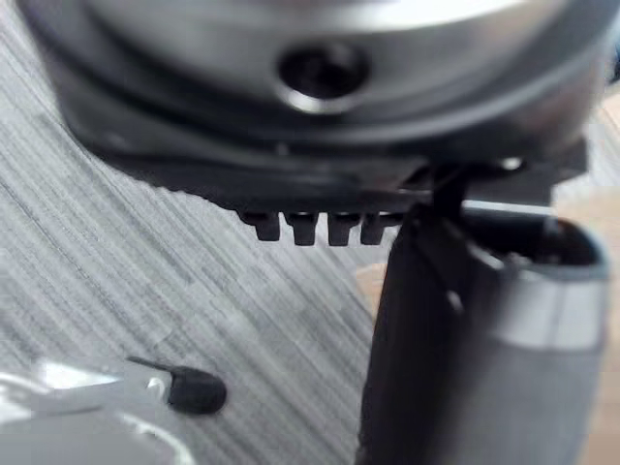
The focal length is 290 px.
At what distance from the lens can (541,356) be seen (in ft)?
0.124

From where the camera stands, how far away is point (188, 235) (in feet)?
2.034

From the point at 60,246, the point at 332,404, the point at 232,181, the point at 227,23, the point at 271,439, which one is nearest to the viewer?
the point at 227,23

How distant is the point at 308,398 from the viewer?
660mm

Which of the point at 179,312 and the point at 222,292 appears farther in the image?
the point at 222,292

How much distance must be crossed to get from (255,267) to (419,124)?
2.147 feet

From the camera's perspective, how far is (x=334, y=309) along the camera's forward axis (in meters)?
0.745

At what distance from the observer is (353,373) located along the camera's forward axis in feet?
2.387

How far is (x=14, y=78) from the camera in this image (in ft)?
1.748

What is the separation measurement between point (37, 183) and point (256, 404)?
23.36 inches

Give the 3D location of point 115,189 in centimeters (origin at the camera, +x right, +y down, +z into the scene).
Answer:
(-41.5, -12.0, 57.6)

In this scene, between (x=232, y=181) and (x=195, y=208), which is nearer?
(x=232, y=181)

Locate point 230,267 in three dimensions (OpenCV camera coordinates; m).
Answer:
(-0.209, 0.042, 0.645)

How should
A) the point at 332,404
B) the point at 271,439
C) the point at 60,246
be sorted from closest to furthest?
the point at 60,246, the point at 271,439, the point at 332,404

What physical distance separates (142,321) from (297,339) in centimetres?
32.2

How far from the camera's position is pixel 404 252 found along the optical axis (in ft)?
0.202

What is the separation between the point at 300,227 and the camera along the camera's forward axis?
0.139 metres

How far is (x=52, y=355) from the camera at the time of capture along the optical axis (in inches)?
18.78

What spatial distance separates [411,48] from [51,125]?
771 millimetres

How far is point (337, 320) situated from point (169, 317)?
38.6cm

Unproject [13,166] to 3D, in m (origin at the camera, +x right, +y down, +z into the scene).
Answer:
(-0.559, -0.150, 0.506)

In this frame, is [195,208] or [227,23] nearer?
[227,23]

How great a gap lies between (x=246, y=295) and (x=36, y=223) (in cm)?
39.6
